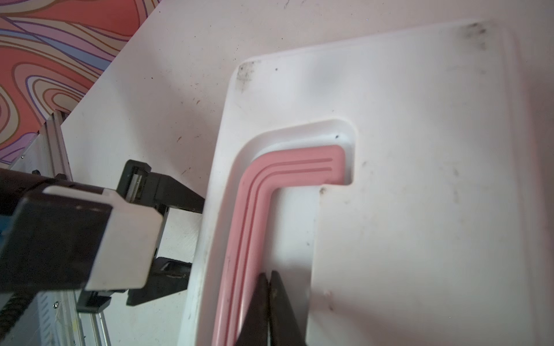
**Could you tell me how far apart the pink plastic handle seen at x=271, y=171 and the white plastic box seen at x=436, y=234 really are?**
73 millimetres

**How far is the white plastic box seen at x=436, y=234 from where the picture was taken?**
73 millimetres

